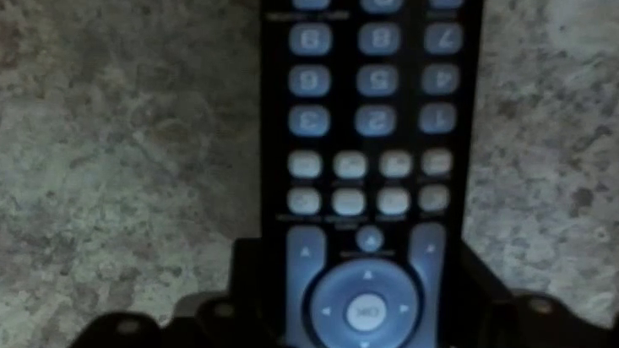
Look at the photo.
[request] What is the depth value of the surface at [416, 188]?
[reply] ~0.144m
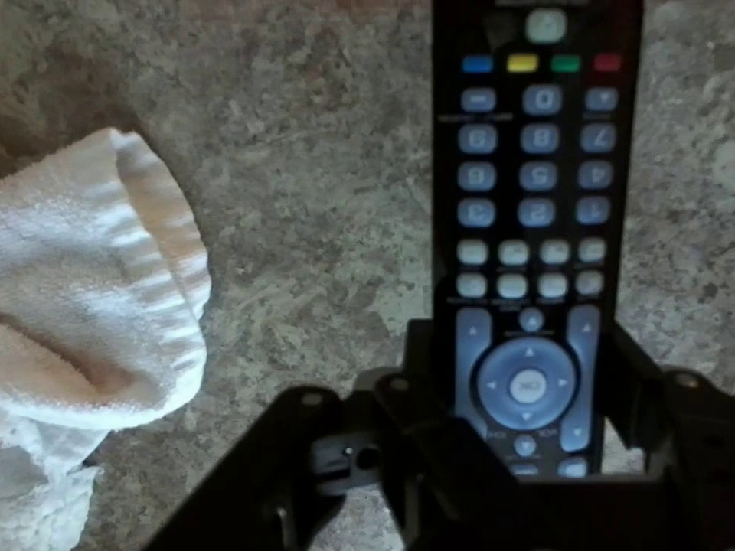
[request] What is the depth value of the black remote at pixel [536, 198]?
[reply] ~0.132m
